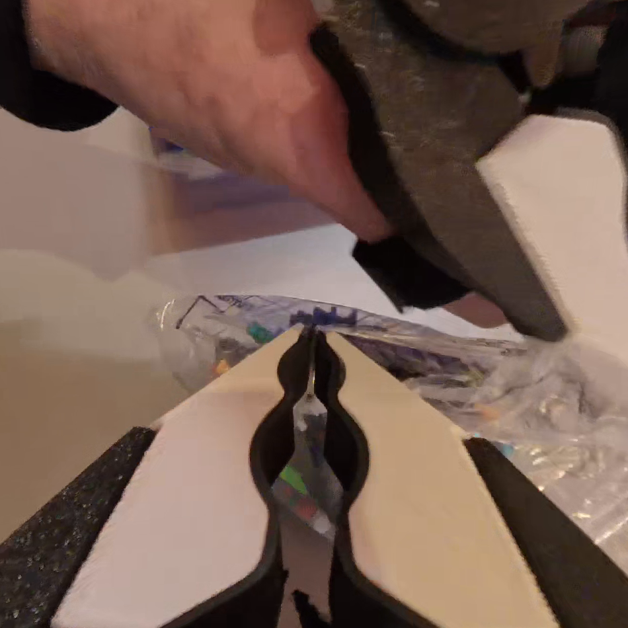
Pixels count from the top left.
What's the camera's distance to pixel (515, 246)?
~9.9cm.
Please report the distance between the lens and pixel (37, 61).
~14.1cm.
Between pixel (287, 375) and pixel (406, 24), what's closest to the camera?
Pixel (406, 24).
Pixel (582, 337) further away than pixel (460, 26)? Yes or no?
Yes.
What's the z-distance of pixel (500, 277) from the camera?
~9.9cm.
